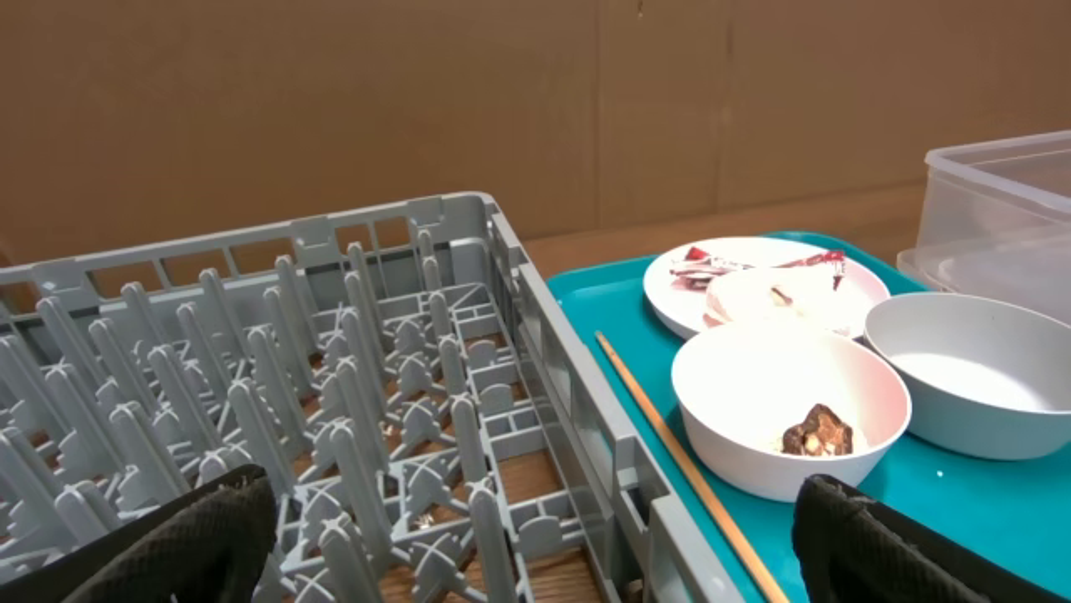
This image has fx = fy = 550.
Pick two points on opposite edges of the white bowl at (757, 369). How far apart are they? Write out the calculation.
True size ≈ 11.7 cm
Edges: (686, 431), (899, 377)
Apparent size = sqrt((899 - 686)^2 + (431 - 377)^2) = 220 px
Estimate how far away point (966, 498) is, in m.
0.279
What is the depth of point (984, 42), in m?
0.601
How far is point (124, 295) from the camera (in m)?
0.404
